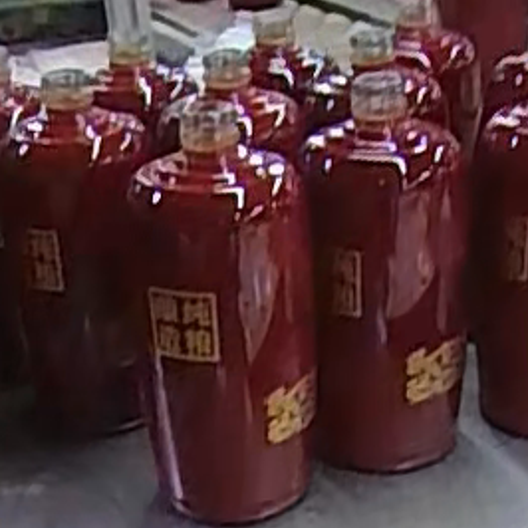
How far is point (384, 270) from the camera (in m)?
0.54
